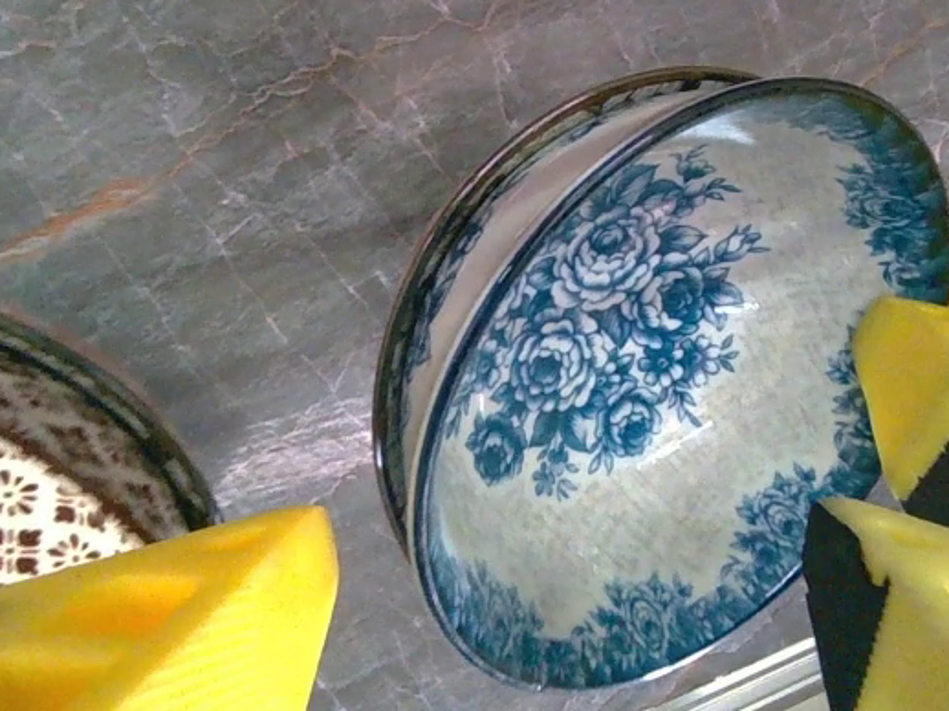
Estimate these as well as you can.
[INFO] claw tip to the blue-white flower bowl @ (479, 229) distance (millimeters): 45
[INFO] claw tip to the blue-and-white bowl @ (642, 418) distance (millimeters): 82
